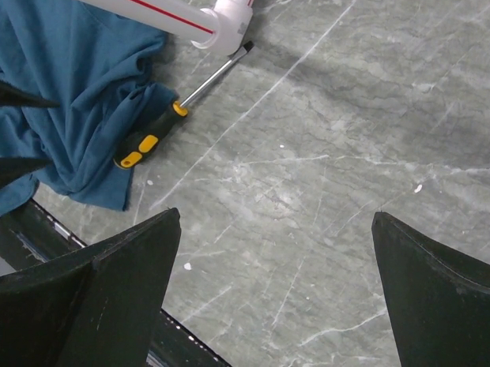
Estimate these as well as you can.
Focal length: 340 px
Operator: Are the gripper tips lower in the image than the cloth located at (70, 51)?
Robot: yes
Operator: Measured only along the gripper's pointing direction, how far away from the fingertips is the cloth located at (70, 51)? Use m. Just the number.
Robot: 0.299
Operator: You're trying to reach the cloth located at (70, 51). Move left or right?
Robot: left
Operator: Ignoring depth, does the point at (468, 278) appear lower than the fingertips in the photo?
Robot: yes
